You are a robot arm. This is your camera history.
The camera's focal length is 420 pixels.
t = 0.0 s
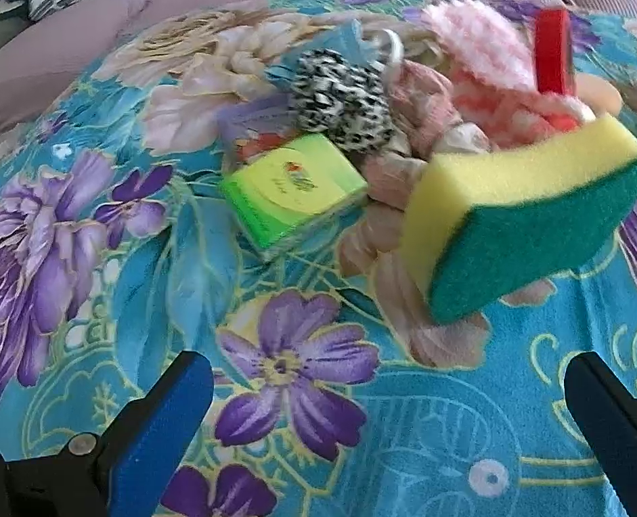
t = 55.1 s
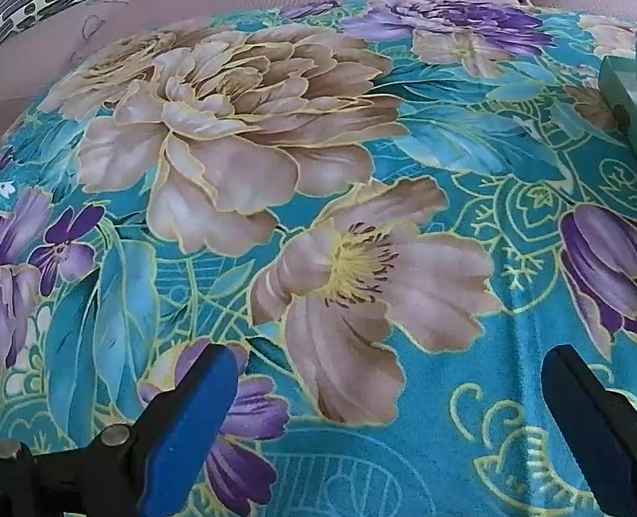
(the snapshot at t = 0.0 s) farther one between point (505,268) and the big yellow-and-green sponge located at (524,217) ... point (505,268)
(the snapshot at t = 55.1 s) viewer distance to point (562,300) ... 160 millimeters
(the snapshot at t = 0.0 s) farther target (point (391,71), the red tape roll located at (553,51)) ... point (391,71)
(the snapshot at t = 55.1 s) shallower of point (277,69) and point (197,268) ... point (197,268)
